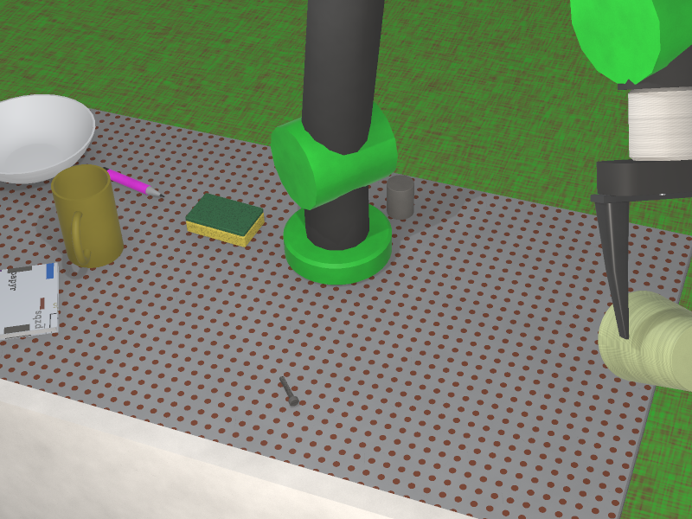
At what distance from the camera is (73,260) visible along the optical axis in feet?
5.112

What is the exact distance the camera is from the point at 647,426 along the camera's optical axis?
2181 millimetres

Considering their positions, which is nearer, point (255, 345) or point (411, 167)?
point (255, 345)

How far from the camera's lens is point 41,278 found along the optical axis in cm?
153.1

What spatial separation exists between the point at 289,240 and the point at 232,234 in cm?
8.5

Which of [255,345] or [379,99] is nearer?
[255,345]

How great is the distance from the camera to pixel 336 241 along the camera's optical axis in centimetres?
150.4

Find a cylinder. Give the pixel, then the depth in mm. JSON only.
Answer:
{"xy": [400, 197], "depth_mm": 1583}

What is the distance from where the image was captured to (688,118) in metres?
0.980

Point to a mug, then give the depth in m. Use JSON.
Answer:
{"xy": [87, 216], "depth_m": 1.502}

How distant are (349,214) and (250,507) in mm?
629

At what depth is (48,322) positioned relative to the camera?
1.471 metres

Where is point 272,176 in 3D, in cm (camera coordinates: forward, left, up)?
(168.8, 10.2, 11.5)

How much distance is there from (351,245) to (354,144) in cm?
15.8

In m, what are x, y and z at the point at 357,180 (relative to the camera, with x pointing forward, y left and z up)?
(1.439, -0.014, 0.093)

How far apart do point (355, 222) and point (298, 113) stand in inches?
58.31

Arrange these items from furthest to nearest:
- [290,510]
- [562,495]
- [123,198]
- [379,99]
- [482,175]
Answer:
[379,99], [482,175], [123,198], [562,495], [290,510]

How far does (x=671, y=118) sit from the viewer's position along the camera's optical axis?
0.979 meters

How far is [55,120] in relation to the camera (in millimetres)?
1763
